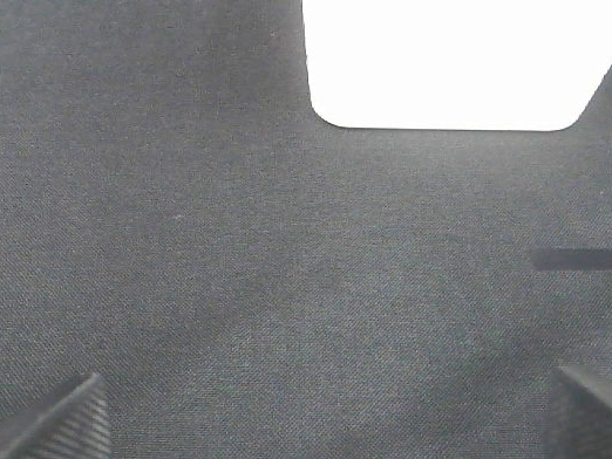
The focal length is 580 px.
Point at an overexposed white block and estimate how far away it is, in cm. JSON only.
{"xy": [477, 64], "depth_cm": 39.5}
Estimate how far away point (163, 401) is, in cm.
33.5
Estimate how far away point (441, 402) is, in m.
0.335
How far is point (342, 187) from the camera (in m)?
0.422
